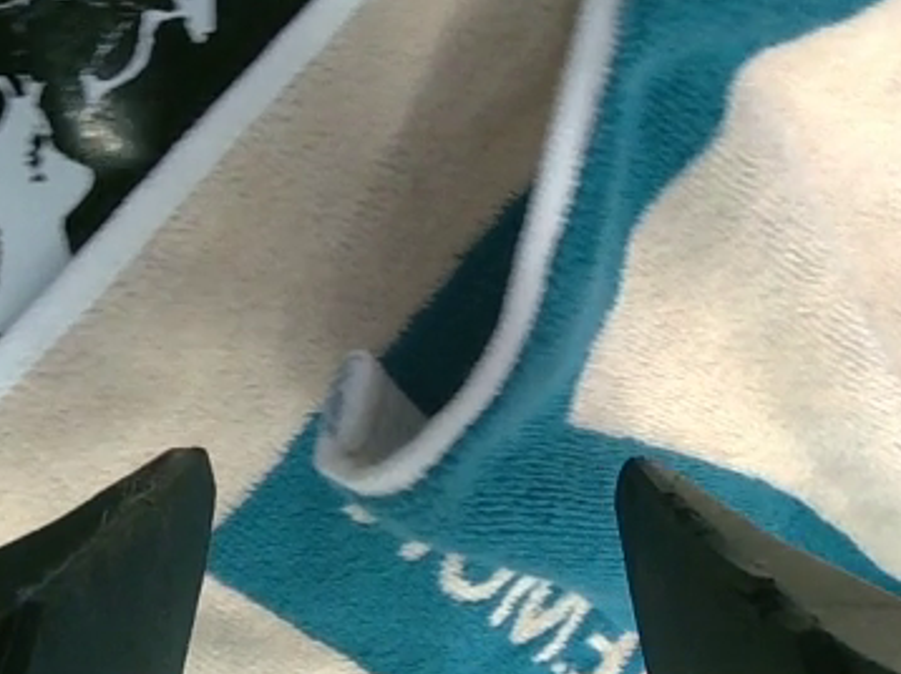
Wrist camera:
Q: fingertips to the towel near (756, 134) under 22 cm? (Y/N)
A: Y.
